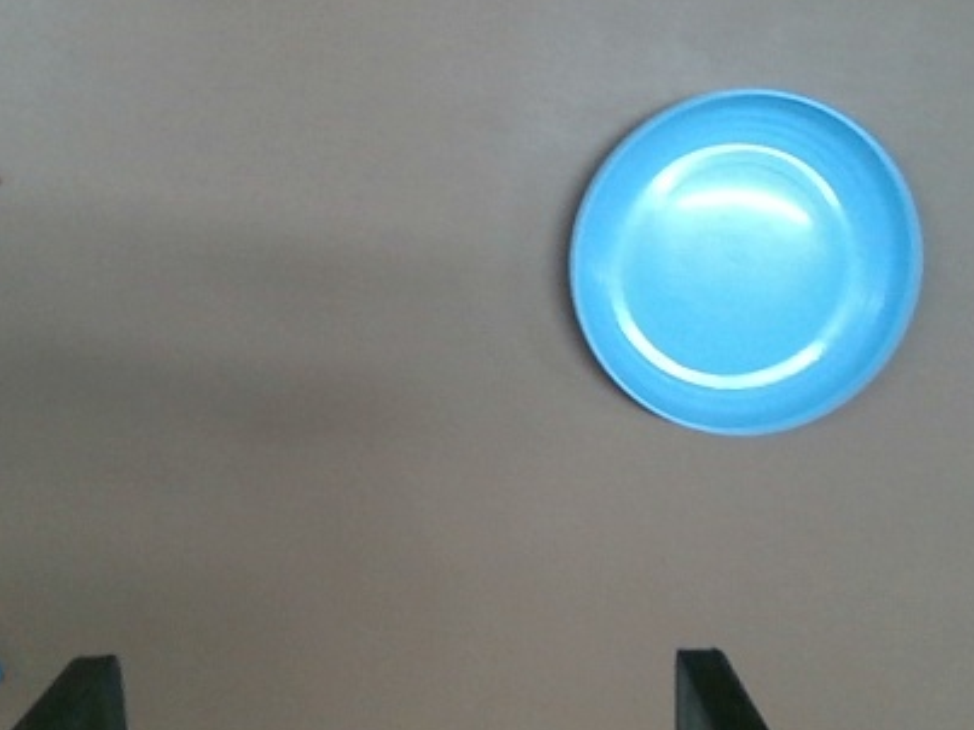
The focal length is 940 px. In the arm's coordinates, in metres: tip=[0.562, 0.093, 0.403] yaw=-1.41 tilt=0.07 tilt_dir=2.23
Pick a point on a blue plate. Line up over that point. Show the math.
Blue plate: at (745, 238)
Spot straight below the gripper: (481, 323)
Gap right in the picture ≈ 0.156 m
Gap up in the picture ≈ 0.050 m
Picture right, in the arm's axes = (cos(yaw), sin(yaw)) = (cos(-1.41), sin(-1.41)) = (0.160, -0.987)
Picture up, in the arm's axes = (-sin(yaw), cos(yaw)) = (0.987, 0.160)
Move = gap right · picture right + gap up · picture up = 0.156 · (0.160, -0.987) + 0.050 · (0.987, 0.160) = (0.074, -0.146) m
New position = tip + move = (0.562, 0.093) + (0.074, -0.146) = (0.636, -0.053) m
Distance to move = √(0.074² + (-0.146)²) = 0.164 m
Lined up to begin with (within 0.02 m)? 0.164 ≥ 0.02, so no
